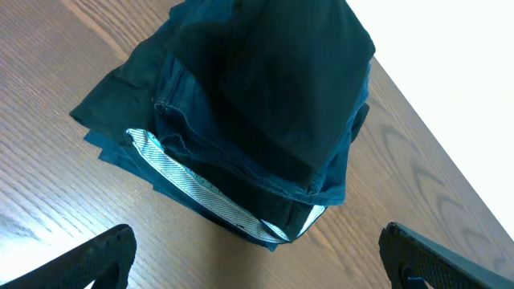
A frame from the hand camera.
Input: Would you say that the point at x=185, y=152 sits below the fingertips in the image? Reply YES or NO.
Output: NO
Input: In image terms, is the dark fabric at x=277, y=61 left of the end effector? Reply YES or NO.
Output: NO
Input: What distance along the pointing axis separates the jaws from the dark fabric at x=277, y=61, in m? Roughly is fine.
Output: 0.18 m
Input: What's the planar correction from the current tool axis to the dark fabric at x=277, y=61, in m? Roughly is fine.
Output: right 0.02 m, up 0.04 m
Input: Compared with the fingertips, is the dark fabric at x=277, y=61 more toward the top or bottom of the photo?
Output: top
